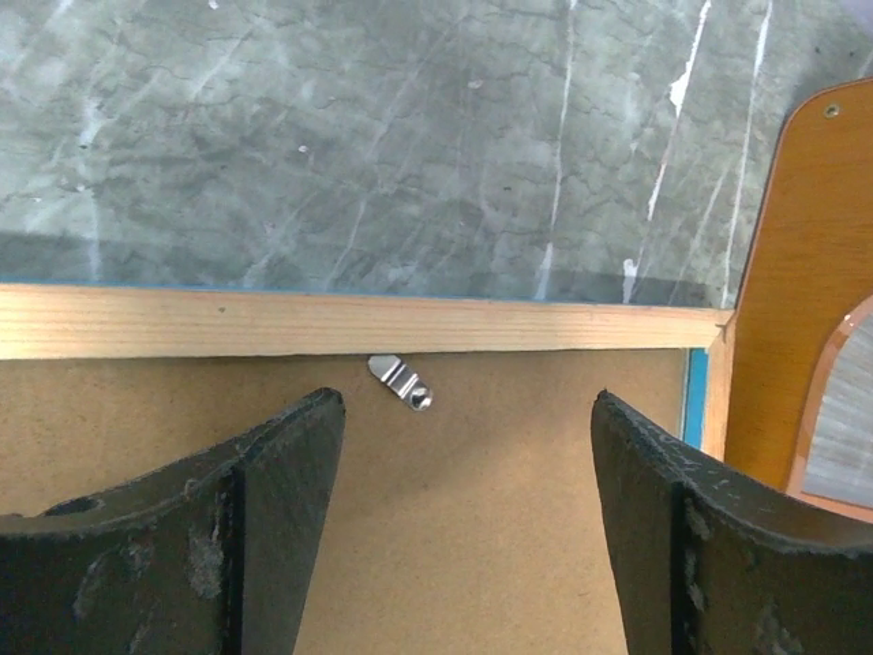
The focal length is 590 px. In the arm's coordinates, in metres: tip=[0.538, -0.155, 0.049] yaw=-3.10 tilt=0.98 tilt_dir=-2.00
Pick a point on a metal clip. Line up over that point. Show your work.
Metal clip: at (389, 369)
Where the gripper would land: (414, 386)
Gap right in the image ≈ -0.008 m
Gap up in the image ≈ 0.006 m
Image right, in the arm's axes = (cos(yaw), sin(yaw)) = (cos(-3.10), sin(-3.10)) = (-0.999, -0.042)
Image up, in the arm's axes = (-sin(yaw), cos(yaw)) = (0.042, -0.999)
Move = gap right × image right + gap up × image up = -0.008 × (-0.999, -0.042) + 0.006 × (0.042, -0.999) = (0.008, -0.006) m
Goal = tip + move = (0.538, -0.155) + (0.008, -0.006) = (0.546, -0.161) m
Length of the move = √(0.008² + (-0.006)²) = 0.010 m
Already lined up (within 0.02 m)? 0.010 < 0.02, so yes
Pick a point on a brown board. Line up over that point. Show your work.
Brown board: at (461, 566)
Where the gripper would land: (414, 386)
Gap right in the image ≈ 0.020 m
Gap up in the image ≈ -0.061 m
Image right, in the arm's axes = (cos(yaw), sin(yaw)) = (cos(-3.10), sin(-3.10)) = (-0.999, -0.042)
Image up, in the arm's axes = (-sin(yaw), cos(yaw)) = (0.042, -0.999)
Move = gap right × image right + gap up × image up = 0.020 × (-0.999, -0.042) + (-0.061) × (0.042, -0.999) = (-0.023, 0.060) m
Goal = tip + move = (0.538, -0.155) + (-0.023, 0.060) = (0.515, -0.095) m
Length of the move = √((-0.023)² + 0.060²) = 0.064 m
Already lined up (within 0.02 m)? 0.064 ≥ 0.02, so no
